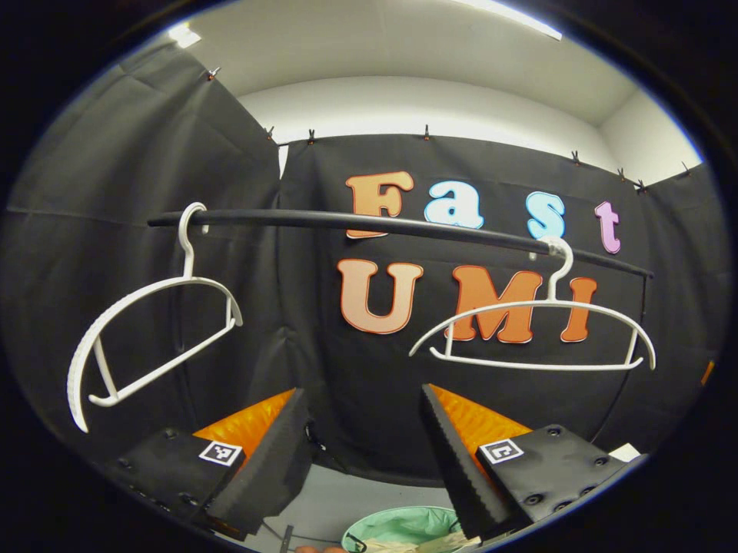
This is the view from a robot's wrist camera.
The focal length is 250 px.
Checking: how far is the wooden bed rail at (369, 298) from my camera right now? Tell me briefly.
I can't see the wooden bed rail here.

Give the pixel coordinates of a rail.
(401, 226)

